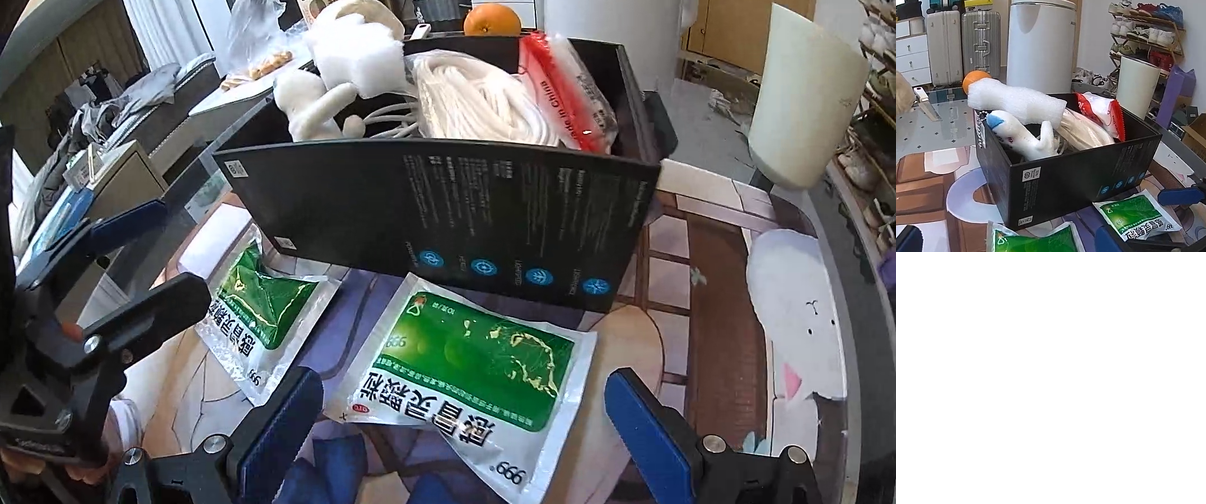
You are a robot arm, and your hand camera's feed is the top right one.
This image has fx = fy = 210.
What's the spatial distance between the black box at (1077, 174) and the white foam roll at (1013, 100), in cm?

Around 8.4 centimeters, point to point.

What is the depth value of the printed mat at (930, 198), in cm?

Its depth is about 16.9 centimeters.

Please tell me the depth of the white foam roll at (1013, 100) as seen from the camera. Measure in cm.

I'd say 18.0 centimeters.

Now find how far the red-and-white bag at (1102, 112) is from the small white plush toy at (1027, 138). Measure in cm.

About 10.4 centimeters apart.

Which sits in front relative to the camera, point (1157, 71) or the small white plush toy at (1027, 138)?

It's the small white plush toy at (1027, 138).

